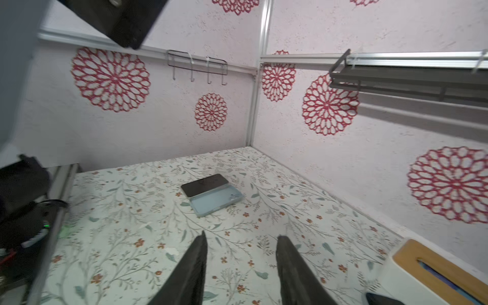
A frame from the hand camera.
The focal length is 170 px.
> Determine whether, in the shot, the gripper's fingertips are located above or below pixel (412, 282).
above
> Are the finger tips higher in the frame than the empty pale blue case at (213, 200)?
no
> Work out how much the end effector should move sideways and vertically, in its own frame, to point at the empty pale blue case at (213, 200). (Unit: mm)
86 mm left, then 260 mm down
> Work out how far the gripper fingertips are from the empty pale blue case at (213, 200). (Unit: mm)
approx. 421 mm
